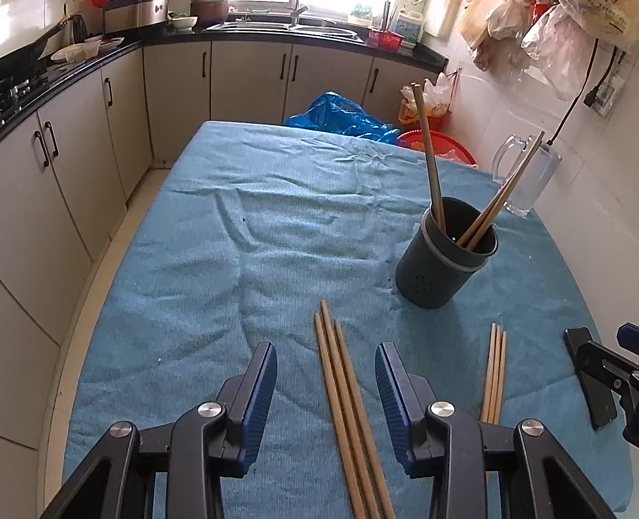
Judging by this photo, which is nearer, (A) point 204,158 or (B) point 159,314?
(B) point 159,314

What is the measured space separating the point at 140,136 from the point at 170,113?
0.633ft

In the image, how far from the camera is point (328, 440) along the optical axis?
0.715ft

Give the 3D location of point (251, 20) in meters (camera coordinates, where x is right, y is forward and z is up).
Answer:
(-0.398, 1.346, 1.375)

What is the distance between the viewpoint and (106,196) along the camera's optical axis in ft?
3.502

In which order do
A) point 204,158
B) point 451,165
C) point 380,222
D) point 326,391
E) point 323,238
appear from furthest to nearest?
point 451,165 → point 204,158 → point 380,222 → point 323,238 → point 326,391

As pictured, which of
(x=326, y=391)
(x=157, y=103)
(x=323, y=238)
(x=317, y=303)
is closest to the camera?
(x=326, y=391)

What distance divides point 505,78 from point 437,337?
960 millimetres

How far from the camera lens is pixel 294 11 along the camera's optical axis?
4.024ft

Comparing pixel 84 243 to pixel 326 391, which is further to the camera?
pixel 84 243

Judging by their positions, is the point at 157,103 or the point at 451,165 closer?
the point at 451,165

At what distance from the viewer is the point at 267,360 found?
0.105 metres

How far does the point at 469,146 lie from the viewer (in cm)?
100.9

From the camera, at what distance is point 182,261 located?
30.8 cm

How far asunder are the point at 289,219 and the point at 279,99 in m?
1.176

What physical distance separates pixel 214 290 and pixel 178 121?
56.25 inches

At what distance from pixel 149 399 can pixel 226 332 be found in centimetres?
9.4

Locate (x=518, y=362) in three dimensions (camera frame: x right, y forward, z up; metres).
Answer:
(0.236, 0.295, -0.121)

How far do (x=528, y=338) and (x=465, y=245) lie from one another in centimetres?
16.5

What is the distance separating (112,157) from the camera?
41.59 inches

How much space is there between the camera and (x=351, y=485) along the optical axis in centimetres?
19.0

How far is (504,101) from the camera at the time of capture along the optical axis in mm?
782

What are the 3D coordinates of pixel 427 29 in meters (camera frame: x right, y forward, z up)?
(0.563, 1.237, 1.241)
